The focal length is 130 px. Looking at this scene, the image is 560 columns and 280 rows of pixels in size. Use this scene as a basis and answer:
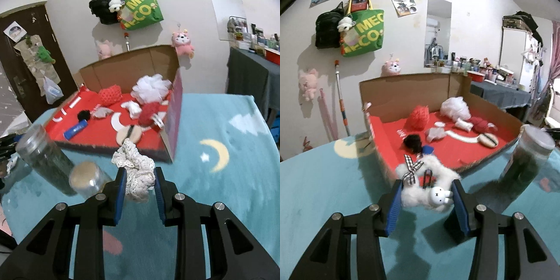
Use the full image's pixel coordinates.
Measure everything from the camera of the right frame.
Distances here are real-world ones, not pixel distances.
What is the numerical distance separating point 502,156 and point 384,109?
0.334 meters

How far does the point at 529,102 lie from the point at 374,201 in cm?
197.6

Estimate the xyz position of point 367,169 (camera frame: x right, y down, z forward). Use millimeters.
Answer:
(-102, 55, 239)

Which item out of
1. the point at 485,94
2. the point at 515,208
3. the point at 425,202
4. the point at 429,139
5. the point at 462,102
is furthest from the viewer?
the point at 485,94

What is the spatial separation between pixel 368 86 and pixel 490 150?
34.1cm

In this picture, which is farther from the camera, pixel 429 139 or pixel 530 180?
pixel 429 139

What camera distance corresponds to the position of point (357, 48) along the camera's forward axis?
2.269ft

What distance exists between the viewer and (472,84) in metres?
0.837

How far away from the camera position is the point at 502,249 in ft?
0.354

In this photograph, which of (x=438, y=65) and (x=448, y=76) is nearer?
(x=448, y=76)

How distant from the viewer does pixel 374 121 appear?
32.2 cm

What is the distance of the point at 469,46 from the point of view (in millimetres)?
1216

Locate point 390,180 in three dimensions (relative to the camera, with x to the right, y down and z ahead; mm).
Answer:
(-36, 48, 151)

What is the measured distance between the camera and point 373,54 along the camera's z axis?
0.899 meters

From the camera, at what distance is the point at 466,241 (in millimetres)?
130

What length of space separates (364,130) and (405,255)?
127.9 cm

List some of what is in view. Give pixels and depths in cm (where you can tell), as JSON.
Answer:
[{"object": "red pouf", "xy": [418, 117], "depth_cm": 32.0}, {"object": "white mesh pouf", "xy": [455, 107]}, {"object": "white fluffy rabbit charm", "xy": [427, 189], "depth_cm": 10.5}, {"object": "cluttered side table", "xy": [498, 86]}, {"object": "cardboard box", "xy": [409, 92], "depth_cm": 36.4}, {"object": "black scrunchie", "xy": [412, 142], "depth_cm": 26.3}]

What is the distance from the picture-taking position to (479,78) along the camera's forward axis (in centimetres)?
101.2
